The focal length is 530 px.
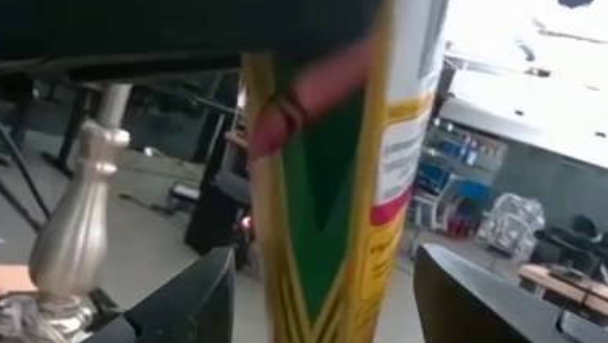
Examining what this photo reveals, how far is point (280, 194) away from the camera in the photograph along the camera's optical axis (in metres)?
0.075

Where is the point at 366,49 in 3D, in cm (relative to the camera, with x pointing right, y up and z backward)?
(0.8, 1.5, -6.5)

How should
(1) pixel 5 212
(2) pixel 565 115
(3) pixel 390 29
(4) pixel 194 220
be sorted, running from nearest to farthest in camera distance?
(3) pixel 390 29, (1) pixel 5 212, (4) pixel 194 220, (2) pixel 565 115

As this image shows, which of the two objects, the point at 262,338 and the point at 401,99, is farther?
the point at 262,338

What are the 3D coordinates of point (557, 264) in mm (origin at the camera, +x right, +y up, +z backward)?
(1367, -503, -2857)

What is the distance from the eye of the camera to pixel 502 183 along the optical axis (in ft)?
16.562

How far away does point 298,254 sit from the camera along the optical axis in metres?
0.077

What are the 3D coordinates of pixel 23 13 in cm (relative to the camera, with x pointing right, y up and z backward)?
(-3.4, 1.9, -6.3)

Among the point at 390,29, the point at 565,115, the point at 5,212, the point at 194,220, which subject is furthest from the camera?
the point at 565,115

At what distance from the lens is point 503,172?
198.96 inches

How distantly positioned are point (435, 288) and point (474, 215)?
5.377m

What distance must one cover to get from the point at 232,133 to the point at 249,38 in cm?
376.5

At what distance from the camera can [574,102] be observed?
4594 millimetres

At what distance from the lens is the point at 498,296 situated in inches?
3.23

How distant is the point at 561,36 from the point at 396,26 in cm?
517.4

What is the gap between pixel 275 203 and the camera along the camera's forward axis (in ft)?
0.248

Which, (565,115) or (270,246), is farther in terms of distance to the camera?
(565,115)

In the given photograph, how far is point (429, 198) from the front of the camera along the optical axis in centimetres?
546.7

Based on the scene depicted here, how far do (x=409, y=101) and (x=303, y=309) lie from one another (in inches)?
1.36

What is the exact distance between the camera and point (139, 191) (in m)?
4.426

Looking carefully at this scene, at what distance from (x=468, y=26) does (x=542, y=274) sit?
3.156 metres

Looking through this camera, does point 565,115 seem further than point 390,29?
Yes
